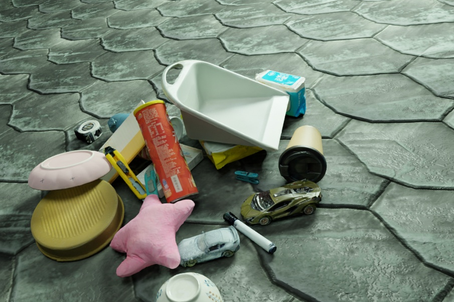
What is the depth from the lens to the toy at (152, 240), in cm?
87.0
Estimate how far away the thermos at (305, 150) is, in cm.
95.1
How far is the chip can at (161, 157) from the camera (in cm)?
96.3
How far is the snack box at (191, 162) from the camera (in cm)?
105.6
